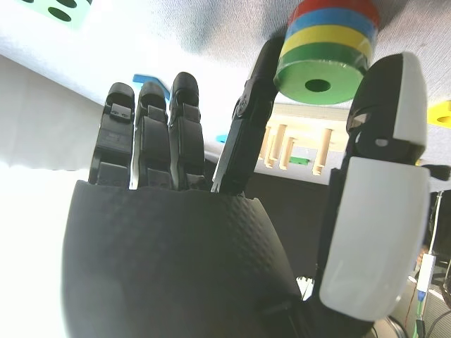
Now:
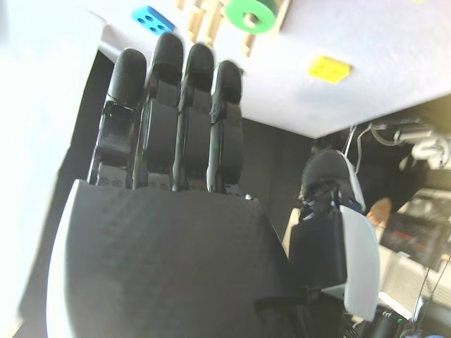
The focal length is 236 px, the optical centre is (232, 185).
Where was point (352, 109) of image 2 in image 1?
[434, 185]
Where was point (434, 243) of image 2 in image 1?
out of view
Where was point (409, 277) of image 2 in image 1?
out of view
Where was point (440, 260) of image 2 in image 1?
out of view
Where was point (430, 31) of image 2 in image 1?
out of view
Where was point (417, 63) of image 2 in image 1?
out of view
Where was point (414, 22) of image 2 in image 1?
out of view
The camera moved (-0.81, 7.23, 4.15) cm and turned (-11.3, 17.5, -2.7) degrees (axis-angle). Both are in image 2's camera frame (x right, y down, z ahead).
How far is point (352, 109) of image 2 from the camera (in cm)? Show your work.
Match in image 1: (434, 185)
Lens distortion: too large to triangulate
Depth ≈ 45.3 cm
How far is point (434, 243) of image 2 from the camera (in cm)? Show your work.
Match in image 1: out of view, so can't triangulate
Depth ≈ 167.6 cm
